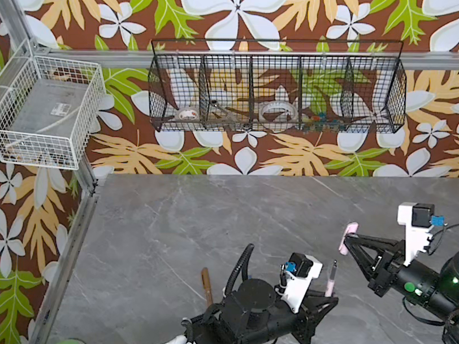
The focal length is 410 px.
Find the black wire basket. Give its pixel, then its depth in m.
(205, 85), 0.984 m
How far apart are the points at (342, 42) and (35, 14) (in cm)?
67.0
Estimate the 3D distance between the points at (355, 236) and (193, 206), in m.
0.616
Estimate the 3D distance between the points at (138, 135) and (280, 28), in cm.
49.0
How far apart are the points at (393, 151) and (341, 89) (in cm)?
29.5
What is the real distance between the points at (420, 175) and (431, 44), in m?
0.415
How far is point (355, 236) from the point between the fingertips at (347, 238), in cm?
1.4
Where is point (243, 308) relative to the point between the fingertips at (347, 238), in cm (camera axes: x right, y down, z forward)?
-16.6, 9.4, -11.0
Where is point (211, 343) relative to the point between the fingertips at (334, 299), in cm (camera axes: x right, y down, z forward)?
-20.3, 4.0, -14.3
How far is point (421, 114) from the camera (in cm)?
109.1
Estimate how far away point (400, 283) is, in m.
0.625
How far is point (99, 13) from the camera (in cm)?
89.1
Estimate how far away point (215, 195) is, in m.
1.220
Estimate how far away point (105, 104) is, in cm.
108.2
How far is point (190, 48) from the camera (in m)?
0.945
